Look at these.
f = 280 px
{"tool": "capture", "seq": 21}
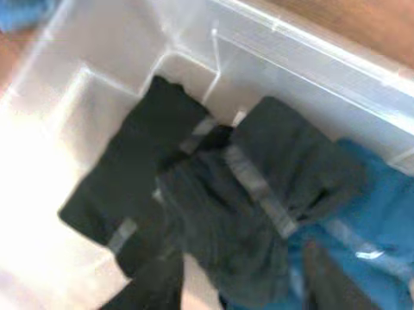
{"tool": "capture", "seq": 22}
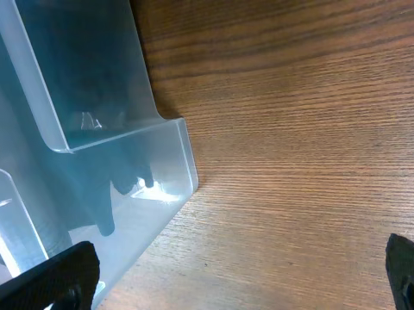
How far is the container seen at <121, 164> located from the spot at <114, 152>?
9 mm
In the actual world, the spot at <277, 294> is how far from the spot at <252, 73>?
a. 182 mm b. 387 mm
a
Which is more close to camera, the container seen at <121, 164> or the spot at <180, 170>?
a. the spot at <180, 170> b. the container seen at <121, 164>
b
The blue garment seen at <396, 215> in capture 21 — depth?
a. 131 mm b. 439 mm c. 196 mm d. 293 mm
c
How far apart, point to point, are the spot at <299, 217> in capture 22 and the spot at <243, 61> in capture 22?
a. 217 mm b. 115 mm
b
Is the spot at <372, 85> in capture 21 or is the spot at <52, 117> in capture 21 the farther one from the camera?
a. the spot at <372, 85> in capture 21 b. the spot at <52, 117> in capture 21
b
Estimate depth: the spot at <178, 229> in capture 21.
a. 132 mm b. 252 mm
b
